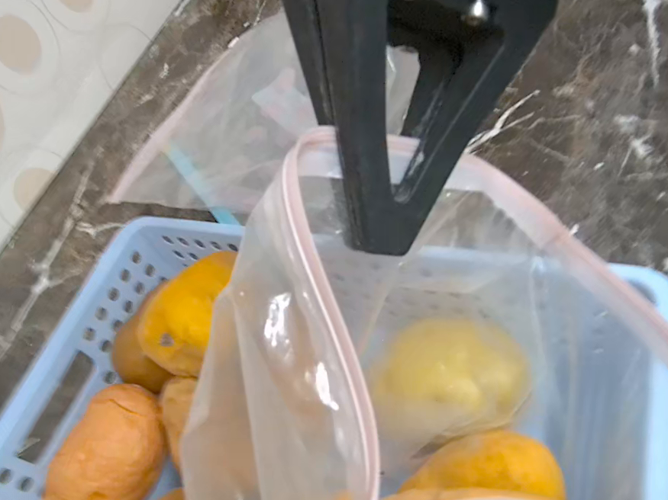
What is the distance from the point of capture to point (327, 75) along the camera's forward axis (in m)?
0.134

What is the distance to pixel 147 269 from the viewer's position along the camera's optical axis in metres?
0.378

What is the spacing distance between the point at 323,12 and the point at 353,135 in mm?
28

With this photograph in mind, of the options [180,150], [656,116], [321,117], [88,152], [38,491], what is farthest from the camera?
[88,152]

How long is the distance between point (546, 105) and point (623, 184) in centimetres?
9.8

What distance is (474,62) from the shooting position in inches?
5.65

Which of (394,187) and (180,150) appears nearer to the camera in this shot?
(394,187)

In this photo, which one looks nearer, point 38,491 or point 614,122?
point 38,491

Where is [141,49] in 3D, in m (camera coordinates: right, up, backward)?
(-0.275, 0.268, -0.769)

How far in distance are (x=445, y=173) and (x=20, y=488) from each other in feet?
1.030

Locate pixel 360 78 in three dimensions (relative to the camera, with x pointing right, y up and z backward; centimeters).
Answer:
(0.7, 3.9, -12.8)

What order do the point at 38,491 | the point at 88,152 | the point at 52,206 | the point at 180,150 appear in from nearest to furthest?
the point at 38,491
the point at 180,150
the point at 52,206
the point at 88,152

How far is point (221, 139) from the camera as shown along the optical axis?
20.71 inches

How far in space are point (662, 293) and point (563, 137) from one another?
0.208 metres

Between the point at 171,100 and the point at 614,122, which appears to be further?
the point at 171,100

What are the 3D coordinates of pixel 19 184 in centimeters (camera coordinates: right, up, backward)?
(-37.0, 7.1, -62.4)

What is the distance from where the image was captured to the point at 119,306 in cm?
35.8

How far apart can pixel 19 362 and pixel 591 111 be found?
513 millimetres

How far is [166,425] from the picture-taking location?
0.308 m

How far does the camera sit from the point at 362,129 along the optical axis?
0.436 feet

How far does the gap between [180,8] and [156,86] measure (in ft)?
0.574

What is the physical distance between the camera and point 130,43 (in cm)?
74.9

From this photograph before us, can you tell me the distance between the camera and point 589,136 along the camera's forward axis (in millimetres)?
385
